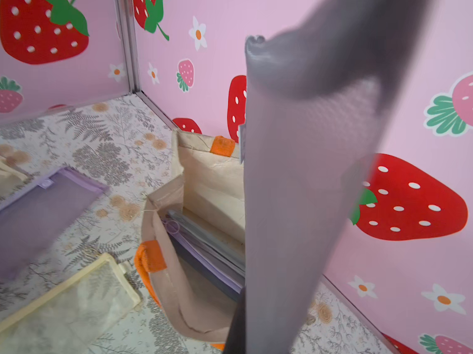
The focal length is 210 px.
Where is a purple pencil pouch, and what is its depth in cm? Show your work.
Pixel: (19, 227)
Endpoints: (10, 197), (44, 249)
Size in pixels = √((44 - 10)² + (249 - 197)²) = 62 px
Actual size ≈ 12.3 cm
Depth = focal length · actual size / size in pixels = 210 · 12.3 / 62 = 41.7 cm
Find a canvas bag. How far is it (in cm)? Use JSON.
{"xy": [206, 186], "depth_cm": 45.9}
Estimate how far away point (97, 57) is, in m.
0.63
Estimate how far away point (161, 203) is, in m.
0.31
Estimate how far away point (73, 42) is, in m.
0.57
